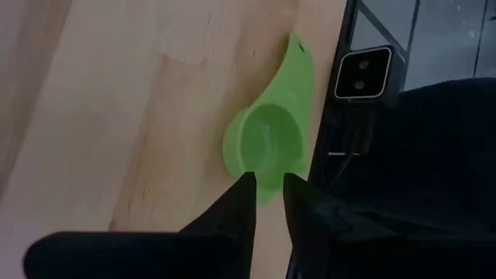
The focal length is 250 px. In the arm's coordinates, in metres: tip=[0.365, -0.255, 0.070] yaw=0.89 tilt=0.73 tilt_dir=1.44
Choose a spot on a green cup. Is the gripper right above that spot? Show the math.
Green cup: at (266, 136)
Going straight down, the gripper lands at: (200, 172)
Offset right in the image ≈ 0.039 m
Offset up in the image ≈ 0.023 m
Image right, in the arm's axes = (cos(yaw), sin(yaw)) = (cos(0.89), sin(0.89)) = (0.629, 0.777)
Image up, in the arm's axes = (-sin(yaw), cos(yaw)) = (-0.777, 0.629)
Move = offset right × image right + offset up × image up = 0.039 × (0.629, 0.777) + 0.023 × (-0.777, 0.629) = (0.007, 0.045) m
Target = tip + move = (0.365, -0.255) + (0.007, 0.045) = (0.372, -0.210) m
Length of the move = √(0.007² + 0.045²) = 0.046 m
Lined up (within 0.02 m)? 0.046 ≥ 0.02, so no
